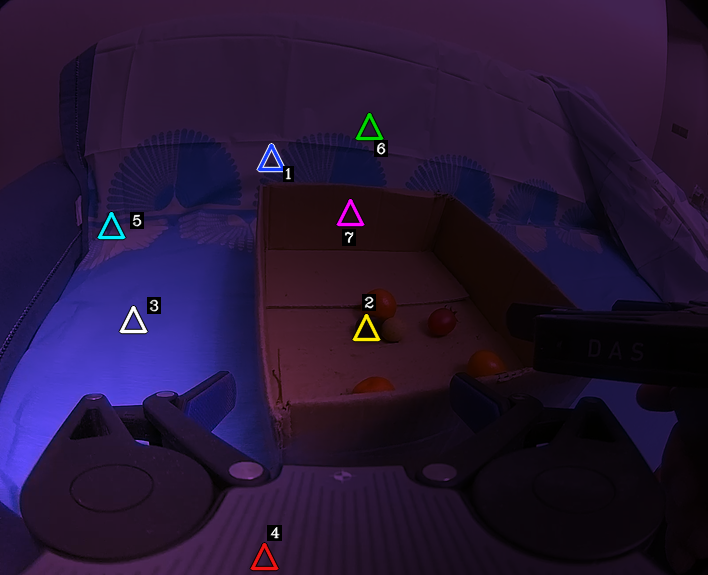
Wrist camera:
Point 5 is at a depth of 52 centimetres.
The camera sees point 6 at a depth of 60 centimetres.
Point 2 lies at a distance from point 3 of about 29 centimetres.
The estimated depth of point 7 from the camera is 46 centimetres.
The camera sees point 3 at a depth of 36 centimetres.
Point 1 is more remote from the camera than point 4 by 53 centimetres.
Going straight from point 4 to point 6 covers 69 centimetres.
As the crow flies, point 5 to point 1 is 35 centimetres.
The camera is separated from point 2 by 34 centimetres.
